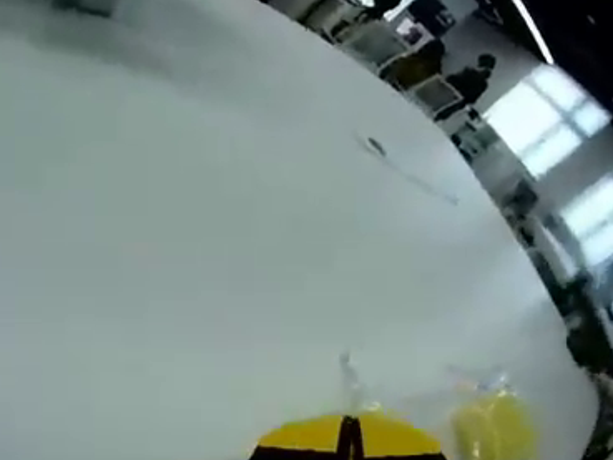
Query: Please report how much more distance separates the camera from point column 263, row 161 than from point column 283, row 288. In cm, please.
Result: approx. 8.1 centimeters
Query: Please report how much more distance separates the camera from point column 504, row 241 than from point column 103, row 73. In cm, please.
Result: approx. 54.6 centimeters
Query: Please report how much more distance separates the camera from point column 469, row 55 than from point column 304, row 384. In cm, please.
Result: approx. 499.5 centimeters
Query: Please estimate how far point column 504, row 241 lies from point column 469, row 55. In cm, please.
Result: approx. 588.5 centimeters
